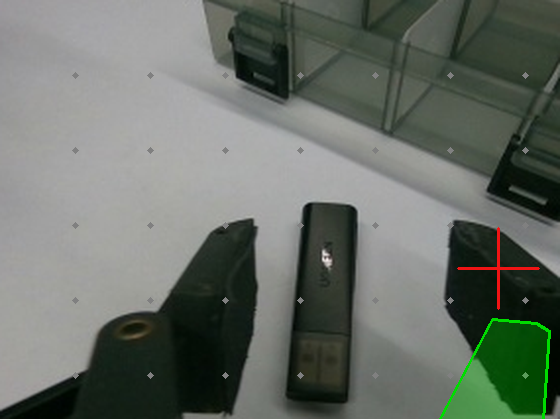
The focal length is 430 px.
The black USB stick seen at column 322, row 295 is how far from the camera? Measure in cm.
12 cm
